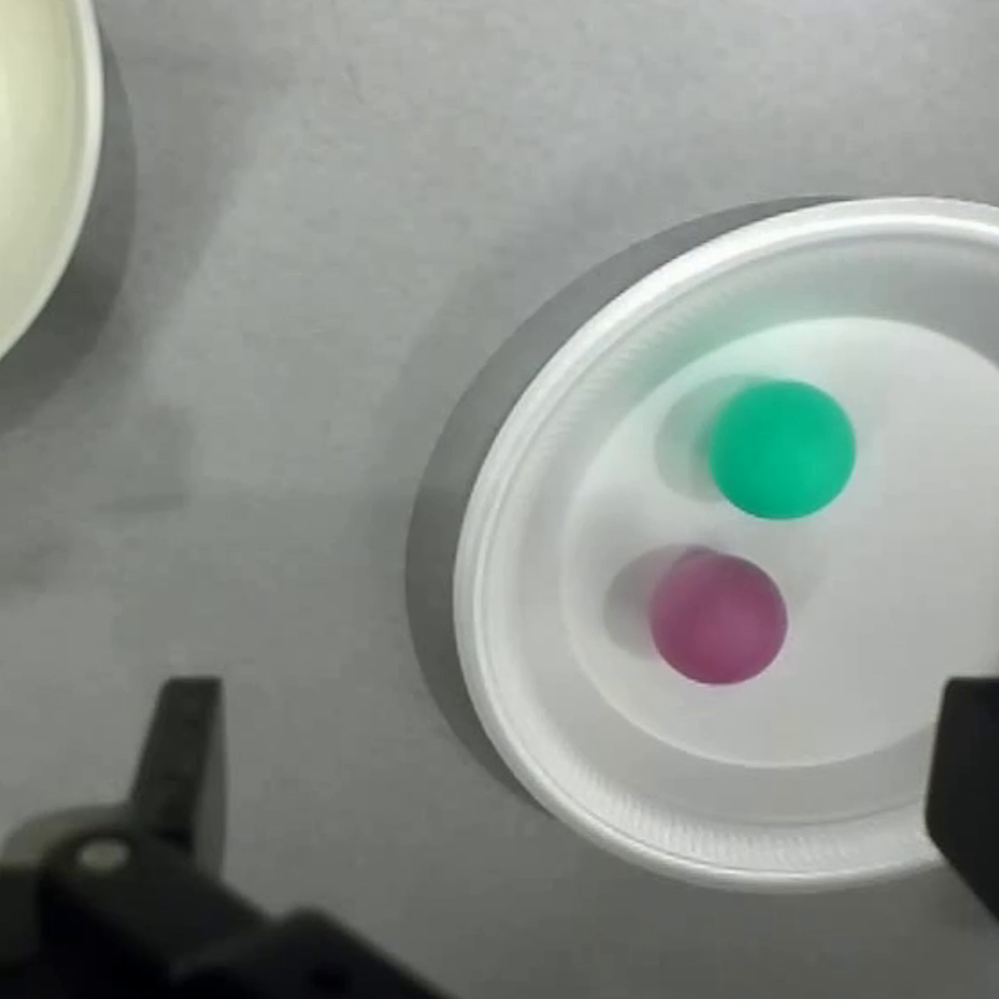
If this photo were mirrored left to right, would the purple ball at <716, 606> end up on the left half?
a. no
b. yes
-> b
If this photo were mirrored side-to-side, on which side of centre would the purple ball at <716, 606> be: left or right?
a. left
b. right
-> a
